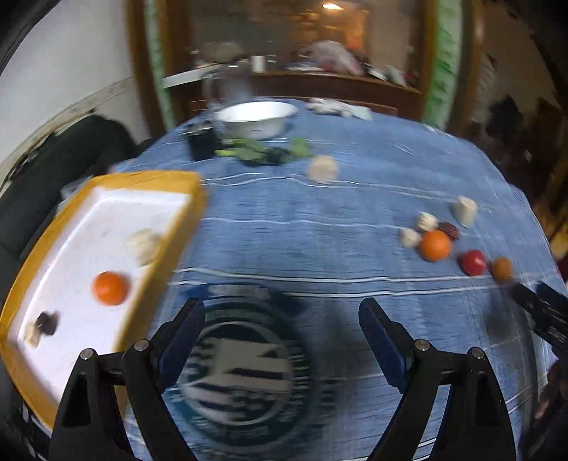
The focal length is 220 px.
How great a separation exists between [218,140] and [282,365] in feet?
1.035

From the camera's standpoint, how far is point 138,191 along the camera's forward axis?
240 mm

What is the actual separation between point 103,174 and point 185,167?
0.765m

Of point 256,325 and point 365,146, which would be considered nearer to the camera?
point 256,325

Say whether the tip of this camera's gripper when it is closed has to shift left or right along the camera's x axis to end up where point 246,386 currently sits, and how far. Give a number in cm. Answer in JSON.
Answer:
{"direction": "left", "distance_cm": 2.2}

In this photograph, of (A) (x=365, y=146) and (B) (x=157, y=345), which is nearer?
(B) (x=157, y=345)

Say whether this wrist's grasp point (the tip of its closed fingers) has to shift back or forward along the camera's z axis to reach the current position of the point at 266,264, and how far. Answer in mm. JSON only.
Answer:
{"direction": "forward", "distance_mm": 54}

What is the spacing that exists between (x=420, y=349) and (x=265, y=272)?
0.134 metres

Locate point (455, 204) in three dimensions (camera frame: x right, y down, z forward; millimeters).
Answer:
(250, -50, 238)

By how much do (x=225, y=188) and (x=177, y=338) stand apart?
211mm

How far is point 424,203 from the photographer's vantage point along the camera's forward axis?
237mm

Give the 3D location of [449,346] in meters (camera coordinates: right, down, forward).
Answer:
(0.136, 0.087, 0.122)

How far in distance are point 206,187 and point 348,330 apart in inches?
9.04

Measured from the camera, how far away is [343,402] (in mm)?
109

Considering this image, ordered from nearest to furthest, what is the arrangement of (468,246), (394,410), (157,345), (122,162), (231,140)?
(157,345), (394,410), (468,246), (231,140), (122,162)

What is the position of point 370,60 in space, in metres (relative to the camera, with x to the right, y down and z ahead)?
(0.361, -0.724, 0.608)

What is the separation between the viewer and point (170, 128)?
1077 millimetres

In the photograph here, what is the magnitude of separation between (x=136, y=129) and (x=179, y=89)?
0.487 metres

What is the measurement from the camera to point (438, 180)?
275mm

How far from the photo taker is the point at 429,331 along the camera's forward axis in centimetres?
13.4

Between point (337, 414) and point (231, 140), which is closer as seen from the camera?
point (337, 414)

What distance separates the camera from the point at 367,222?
0.702ft

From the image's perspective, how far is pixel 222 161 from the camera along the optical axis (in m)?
0.300

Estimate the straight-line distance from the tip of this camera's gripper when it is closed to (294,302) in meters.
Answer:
0.034

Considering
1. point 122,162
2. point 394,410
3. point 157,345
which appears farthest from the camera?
point 122,162

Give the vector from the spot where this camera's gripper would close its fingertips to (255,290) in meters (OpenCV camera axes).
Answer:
(-0.020, 0.005, 0.038)

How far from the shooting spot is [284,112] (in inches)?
13.75
